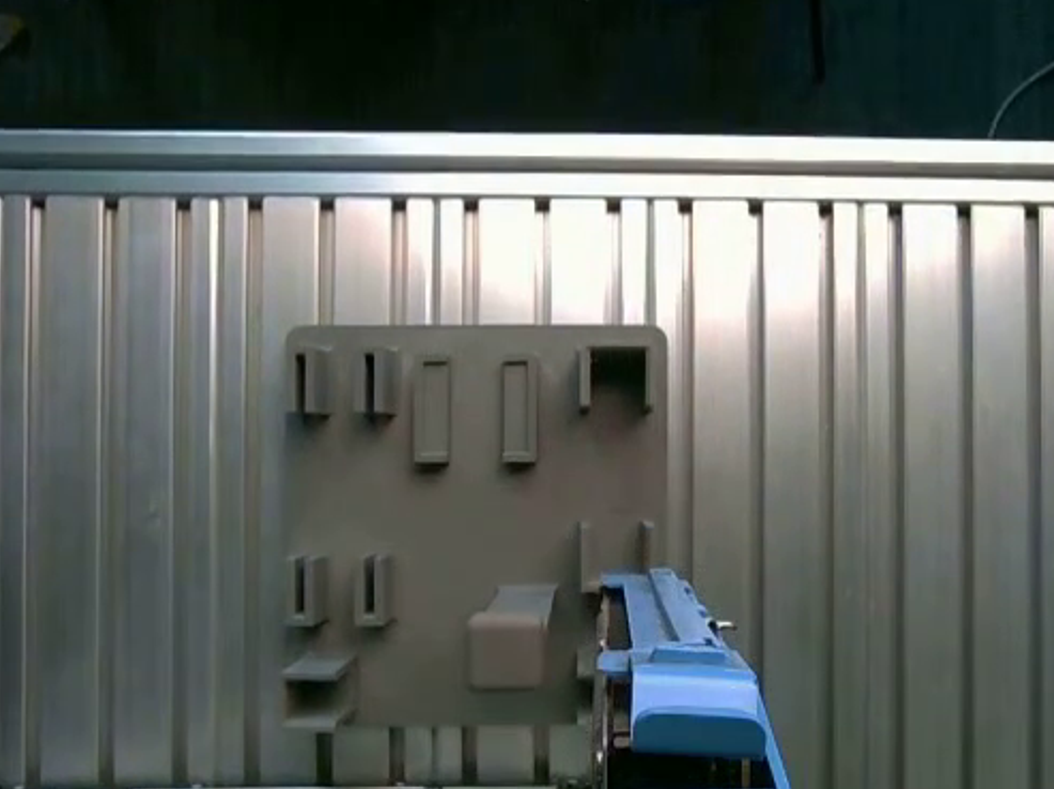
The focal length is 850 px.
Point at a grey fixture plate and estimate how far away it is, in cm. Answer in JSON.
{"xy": [471, 465], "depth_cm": 45.6}
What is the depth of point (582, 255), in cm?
46.8
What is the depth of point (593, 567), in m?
0.443
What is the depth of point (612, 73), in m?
1.267
